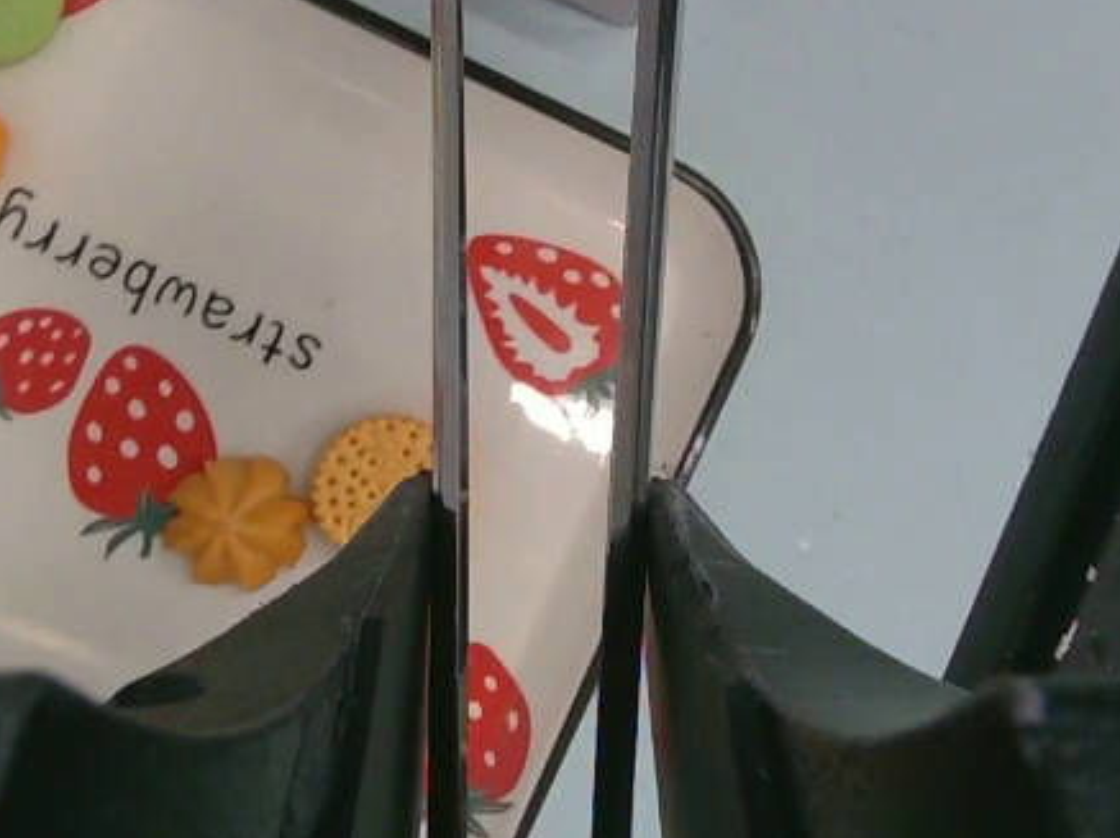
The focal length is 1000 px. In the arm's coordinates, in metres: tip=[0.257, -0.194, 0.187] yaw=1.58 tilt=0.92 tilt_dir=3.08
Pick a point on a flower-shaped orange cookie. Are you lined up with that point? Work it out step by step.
Flower-shaped orange cookie: at (234, 521)
Spot straight below the gripper: (501, 463)
Error right in the picture ≈ -0.081 m
Error up in the picture ≈ -0.016 m
Picture right, in the arm's axes = (cos(yaw), sin(yaw)) = (cos(1.58), sin(1.58)) = (-0.009, 1.000)
Picture up, in the arm's axes = (-sin(yaw), cos(yaw)) = (-1.000, -0.009)
Move = error right · picture right + error up · picture up = -0.081 · (-0.009, 1.000) + (-0.016) · (-1.000, -0.009) = (0.017, -0.081) m
Goal = tip + move = (0.257, -0.194) + (0.017, -0.081) = (0.274, -0.275) m
Distance to move = √(0.017² + (-0.081)²) = 0.083 m
Lined up (within 0.02 m)? 0.083 ≥ 0.02, so no
